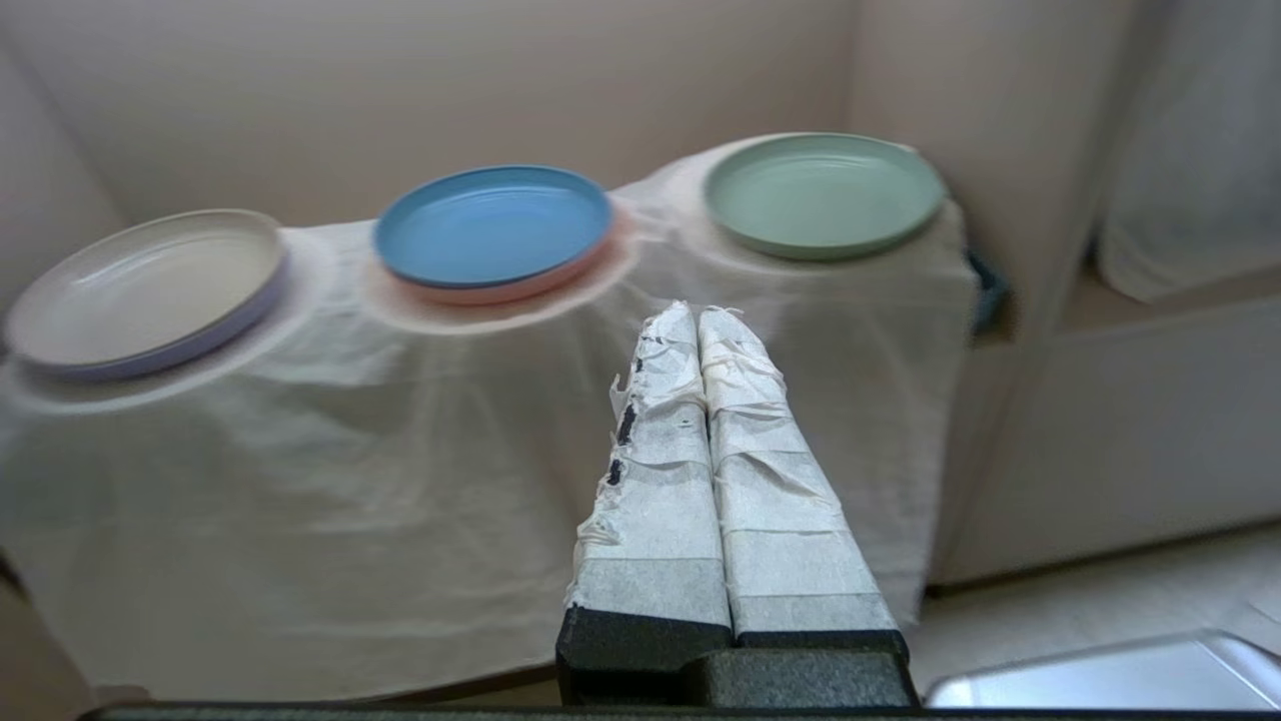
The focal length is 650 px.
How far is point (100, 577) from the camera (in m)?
0.447
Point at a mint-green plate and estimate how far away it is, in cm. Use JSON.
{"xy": [821, 196], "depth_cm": 57.3}
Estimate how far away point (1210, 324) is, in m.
0.549
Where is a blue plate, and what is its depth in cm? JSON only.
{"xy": [495, 223], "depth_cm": 56.2}
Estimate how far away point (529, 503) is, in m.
0.481
